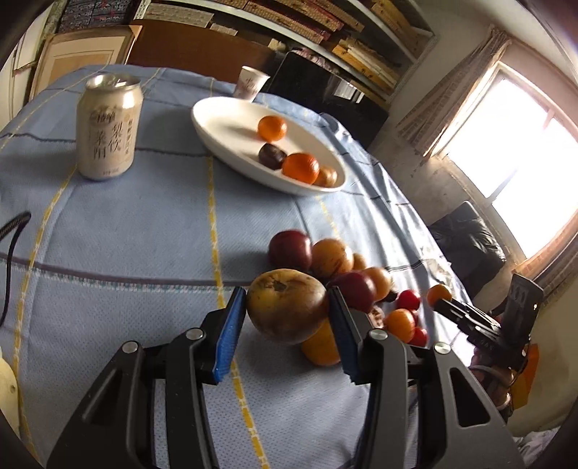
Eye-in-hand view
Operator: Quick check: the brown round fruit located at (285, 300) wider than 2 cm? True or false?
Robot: true
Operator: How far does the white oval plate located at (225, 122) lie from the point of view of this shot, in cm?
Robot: 31.8
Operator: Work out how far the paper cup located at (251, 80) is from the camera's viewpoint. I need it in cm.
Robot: 41.9
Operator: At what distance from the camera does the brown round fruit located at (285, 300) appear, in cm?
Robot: 10.6
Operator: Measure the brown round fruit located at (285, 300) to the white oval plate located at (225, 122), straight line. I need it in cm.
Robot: 31.9
